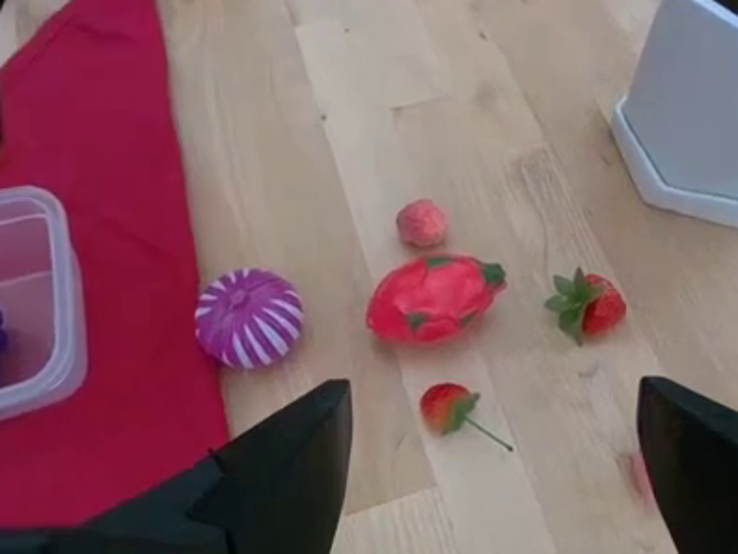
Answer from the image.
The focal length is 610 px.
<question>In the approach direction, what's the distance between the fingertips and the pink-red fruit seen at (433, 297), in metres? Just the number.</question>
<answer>0.196</answer>
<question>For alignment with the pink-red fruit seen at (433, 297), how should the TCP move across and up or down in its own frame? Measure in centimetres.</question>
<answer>left 1.2; down 5.2</answer>
